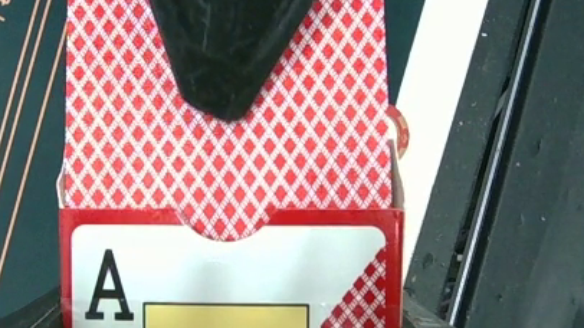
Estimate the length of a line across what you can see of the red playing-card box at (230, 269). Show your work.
True span ~ 6.3 cm
Endpoints: (63, 274), (401, 264)
Apparent span = sqrt((401 - 63)**2 + (274 - 264)**2) = 338 px
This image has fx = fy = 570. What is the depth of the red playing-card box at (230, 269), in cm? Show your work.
Distance = focal length * true span / apparent span = 570 * 6.3 / 338 = 10.6 cm
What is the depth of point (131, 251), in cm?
10.6
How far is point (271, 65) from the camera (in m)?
0.102
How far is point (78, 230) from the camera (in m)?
0.107
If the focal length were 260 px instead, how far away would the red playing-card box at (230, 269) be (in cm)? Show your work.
Distance = focal length * true span / apparent span = 260 * 6.3 / 338 = 4.8 cm
